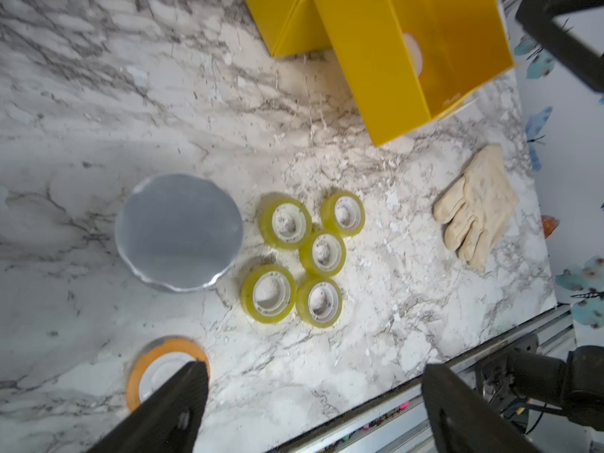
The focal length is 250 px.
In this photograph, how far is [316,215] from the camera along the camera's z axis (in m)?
0.273

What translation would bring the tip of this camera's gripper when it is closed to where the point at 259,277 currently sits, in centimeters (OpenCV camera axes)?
(-4.1, -1.1, 12.5)

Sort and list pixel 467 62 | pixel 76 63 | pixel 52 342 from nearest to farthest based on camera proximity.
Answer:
pixel 52 342
pixel 76 63
pixel 467 62

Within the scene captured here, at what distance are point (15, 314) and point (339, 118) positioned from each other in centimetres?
31.5

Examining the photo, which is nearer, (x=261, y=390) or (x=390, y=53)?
(x=390, y=53)

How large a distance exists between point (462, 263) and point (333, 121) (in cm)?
27.9

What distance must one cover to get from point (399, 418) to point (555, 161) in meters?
0.683

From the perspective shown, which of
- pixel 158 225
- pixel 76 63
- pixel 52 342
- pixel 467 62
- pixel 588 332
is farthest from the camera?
pixel 588 332

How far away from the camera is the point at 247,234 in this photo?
0.237 metres

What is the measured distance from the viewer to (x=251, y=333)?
0.228 metres

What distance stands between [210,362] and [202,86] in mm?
226

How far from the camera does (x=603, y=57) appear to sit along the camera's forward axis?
12.4cm

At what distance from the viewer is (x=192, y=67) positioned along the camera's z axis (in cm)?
23.7

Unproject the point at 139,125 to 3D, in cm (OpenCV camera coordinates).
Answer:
(-13.0, -7.5, 21.1)

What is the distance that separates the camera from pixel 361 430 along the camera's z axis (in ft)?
0.859

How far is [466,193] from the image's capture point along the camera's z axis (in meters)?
0.389

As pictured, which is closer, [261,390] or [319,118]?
[261,390]

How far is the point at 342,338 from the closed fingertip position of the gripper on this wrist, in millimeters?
187

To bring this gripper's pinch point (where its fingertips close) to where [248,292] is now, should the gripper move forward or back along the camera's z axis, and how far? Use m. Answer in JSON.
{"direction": "forward", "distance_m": 0.120}

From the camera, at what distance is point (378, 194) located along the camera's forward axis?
12.47 inches

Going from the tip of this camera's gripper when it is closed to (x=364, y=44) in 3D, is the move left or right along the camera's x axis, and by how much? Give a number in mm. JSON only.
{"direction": "right", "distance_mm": 43}

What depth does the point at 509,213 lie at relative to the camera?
44.9cm

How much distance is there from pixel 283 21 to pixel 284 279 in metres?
0.220

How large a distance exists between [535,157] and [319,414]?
761 millimetres

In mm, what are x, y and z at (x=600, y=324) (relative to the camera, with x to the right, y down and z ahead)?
(650, 199, 515)

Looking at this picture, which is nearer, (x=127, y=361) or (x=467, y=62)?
(x=127, y=361)

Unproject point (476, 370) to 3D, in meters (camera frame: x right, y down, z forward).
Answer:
(0.248, 0.191, 0.344)
